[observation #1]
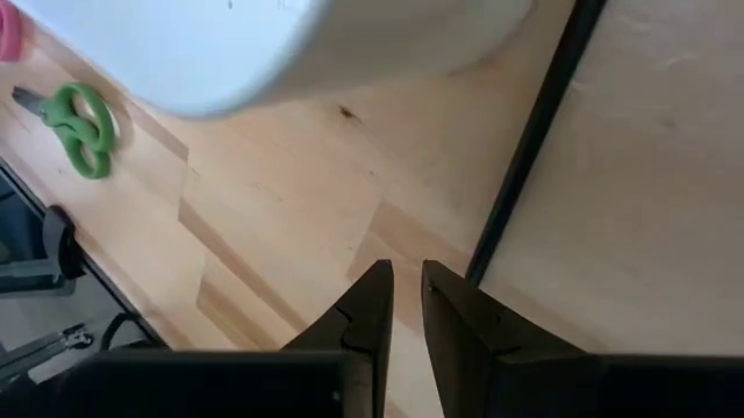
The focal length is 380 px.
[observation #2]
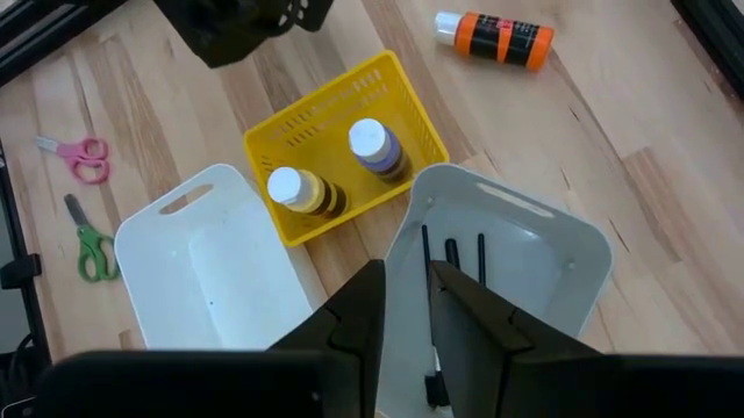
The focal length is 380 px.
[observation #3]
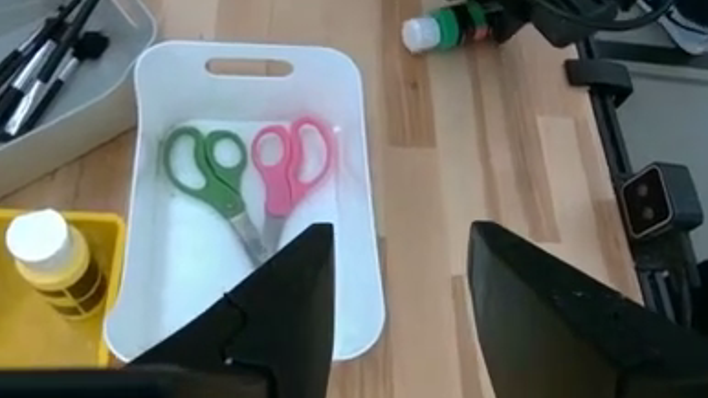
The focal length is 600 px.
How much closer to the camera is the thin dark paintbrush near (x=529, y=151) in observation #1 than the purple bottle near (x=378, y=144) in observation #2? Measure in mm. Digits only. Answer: 157
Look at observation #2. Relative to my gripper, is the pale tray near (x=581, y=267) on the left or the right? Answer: right
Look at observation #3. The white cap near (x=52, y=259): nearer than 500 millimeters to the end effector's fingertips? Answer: yep
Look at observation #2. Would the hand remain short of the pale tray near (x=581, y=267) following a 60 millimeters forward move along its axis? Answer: yep
